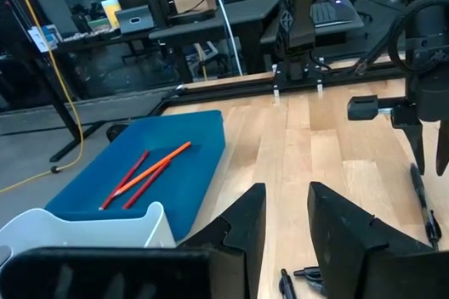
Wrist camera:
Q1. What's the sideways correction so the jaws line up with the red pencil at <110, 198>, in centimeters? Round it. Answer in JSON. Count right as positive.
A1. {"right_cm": -25}

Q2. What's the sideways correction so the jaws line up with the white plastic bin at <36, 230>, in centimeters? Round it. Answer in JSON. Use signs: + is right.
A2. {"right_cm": -28}

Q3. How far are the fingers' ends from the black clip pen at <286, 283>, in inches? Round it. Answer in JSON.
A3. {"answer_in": 8}

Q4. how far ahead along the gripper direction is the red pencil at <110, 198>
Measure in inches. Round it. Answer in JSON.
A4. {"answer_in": 11}

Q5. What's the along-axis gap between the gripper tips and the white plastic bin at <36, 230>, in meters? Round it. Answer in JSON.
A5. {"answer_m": 0.18}

